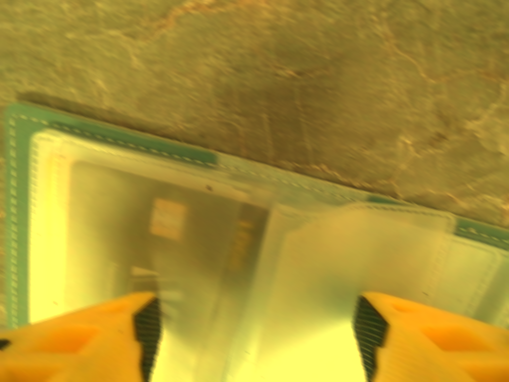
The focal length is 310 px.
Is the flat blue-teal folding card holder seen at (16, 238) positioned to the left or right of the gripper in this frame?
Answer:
left
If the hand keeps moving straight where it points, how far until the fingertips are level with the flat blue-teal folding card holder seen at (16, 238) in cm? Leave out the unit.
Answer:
0.8
